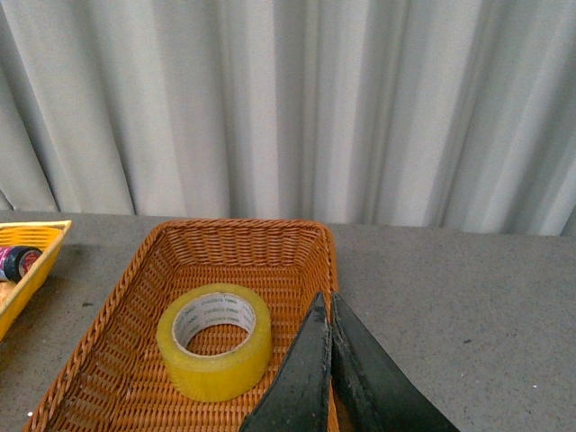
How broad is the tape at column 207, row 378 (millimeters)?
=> It measures about 103 mm.
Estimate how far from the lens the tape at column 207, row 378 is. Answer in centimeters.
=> Close to 31.5 cm.
